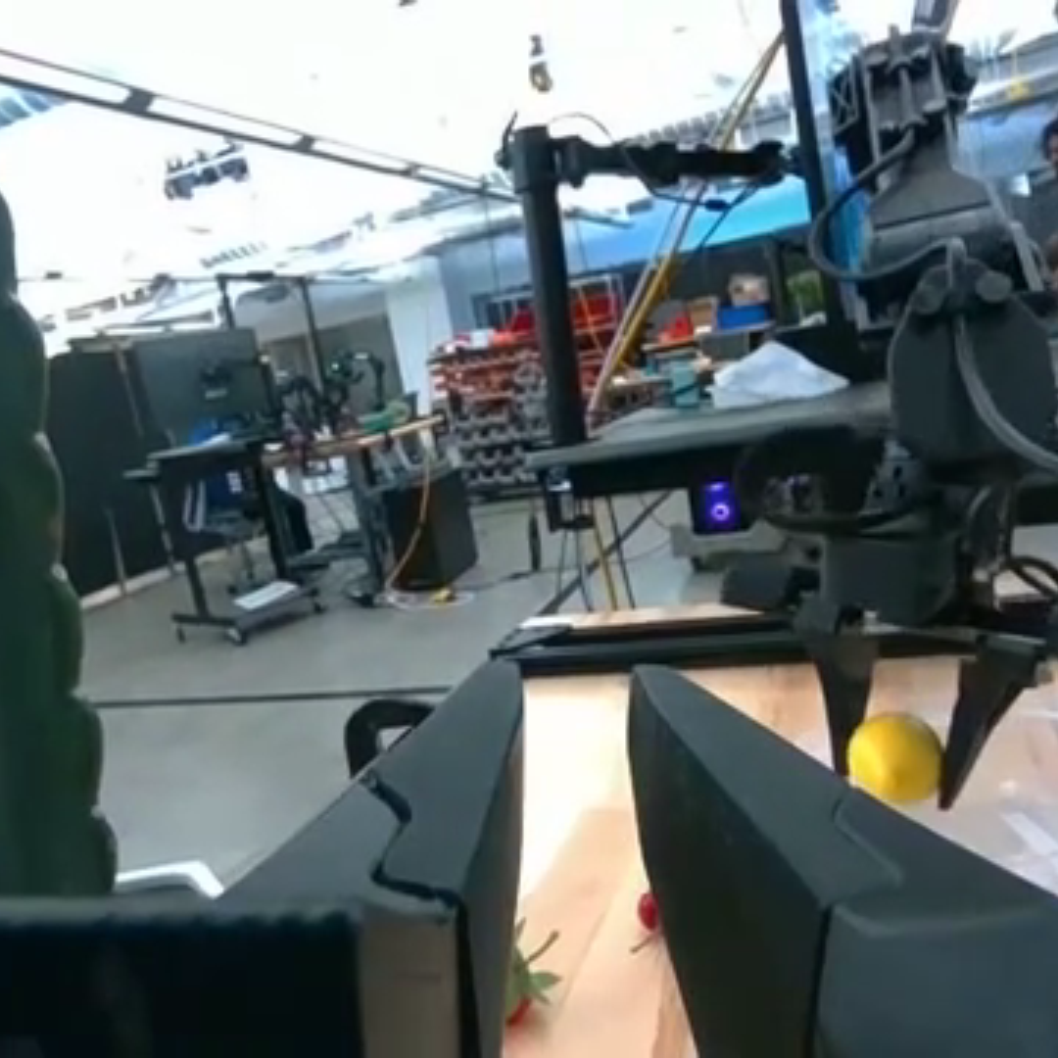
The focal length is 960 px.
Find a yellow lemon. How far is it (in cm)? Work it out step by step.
Position in the image: (897, 750)
Edges: (850, 759), (938, 759)
Size in the image = 938 − 850 = 88 px
True size ≈ 3.9 cm
Depth = focal length × true size ÷ size in the image = 960 × 3.9 ÷ 88 = 42.5 cm
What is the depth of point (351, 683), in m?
3.555
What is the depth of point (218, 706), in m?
3.626
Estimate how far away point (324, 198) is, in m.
5.100
